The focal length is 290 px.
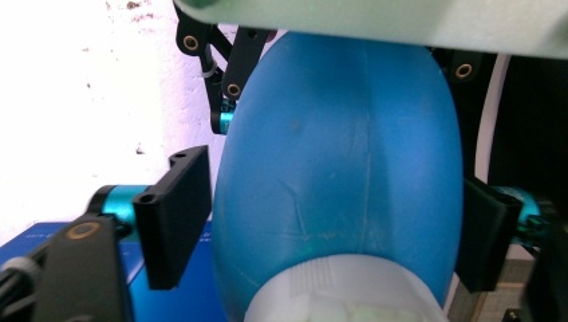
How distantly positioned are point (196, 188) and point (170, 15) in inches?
8.85

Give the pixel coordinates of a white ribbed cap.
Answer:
(335,293)

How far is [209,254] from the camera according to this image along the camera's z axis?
268 millimetres

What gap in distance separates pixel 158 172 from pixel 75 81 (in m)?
0.113

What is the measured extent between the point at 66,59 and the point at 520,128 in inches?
18.00

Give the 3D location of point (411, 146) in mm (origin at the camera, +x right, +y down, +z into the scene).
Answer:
(27, -3, 61)

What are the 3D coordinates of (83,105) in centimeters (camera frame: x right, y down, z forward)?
(-19.2, -5.3, 27.8)

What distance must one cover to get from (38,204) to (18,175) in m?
0.036

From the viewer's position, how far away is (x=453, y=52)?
0.101 m

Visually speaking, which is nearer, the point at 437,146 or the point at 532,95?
the point at 437,146

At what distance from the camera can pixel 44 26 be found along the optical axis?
9.98 inches

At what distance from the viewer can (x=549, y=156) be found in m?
0.288

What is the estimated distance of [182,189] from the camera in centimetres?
7.9

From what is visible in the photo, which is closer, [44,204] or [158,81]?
[158,81]

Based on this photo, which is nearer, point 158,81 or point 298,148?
point 298,148

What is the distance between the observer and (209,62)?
0.121 meters

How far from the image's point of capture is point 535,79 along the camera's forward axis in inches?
10.91

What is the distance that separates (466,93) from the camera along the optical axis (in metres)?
0.320
